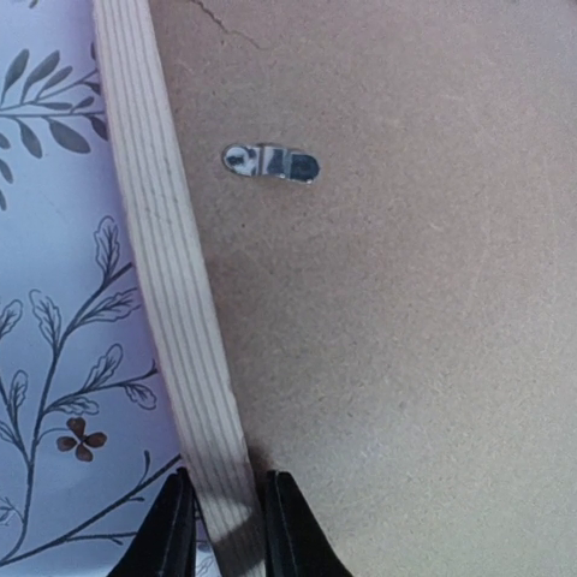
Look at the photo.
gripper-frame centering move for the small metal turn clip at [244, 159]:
right by 0.4 centimeters, then up by 7.2 centimeters
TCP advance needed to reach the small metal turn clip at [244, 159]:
4.1 centimeters
